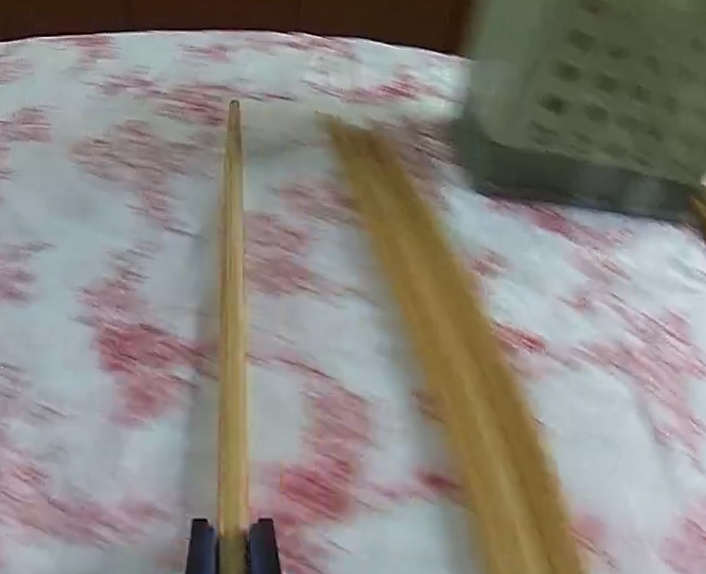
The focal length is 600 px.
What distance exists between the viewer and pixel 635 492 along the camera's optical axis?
0.148 meters

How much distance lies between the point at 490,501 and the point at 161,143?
171 millimetres

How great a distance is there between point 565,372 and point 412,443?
0.194ft

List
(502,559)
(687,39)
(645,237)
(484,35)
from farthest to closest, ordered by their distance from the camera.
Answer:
(645,237)
(484,35)
(687,39)
(502,559)

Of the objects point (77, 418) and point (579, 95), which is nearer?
point (77, 418)

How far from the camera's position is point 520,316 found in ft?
0.609

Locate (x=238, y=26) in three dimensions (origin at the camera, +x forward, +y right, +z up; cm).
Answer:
(124.8, -22.8, 59.3)

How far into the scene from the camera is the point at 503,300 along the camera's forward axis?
189 millimetres

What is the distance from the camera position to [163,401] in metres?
0.138

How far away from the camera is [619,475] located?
0.493 feet

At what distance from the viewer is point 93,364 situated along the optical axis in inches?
5.56

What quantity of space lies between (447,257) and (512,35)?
0.086 metres

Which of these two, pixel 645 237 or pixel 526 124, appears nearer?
pixel 526 124

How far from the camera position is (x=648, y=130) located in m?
0.219

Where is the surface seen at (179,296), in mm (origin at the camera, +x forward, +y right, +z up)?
(163, -48, -2)

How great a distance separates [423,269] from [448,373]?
3.9cm

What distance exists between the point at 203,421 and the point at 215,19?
1.282 meters

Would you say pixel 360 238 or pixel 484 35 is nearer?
pixel 360 238

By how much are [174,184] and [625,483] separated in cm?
17.1

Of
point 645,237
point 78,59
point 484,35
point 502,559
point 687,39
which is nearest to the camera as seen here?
point 502,559

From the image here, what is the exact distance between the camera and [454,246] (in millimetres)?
203

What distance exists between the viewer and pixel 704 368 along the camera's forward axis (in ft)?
0.629

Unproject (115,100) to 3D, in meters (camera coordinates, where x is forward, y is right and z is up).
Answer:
(0.237, -0.098, 0.084)
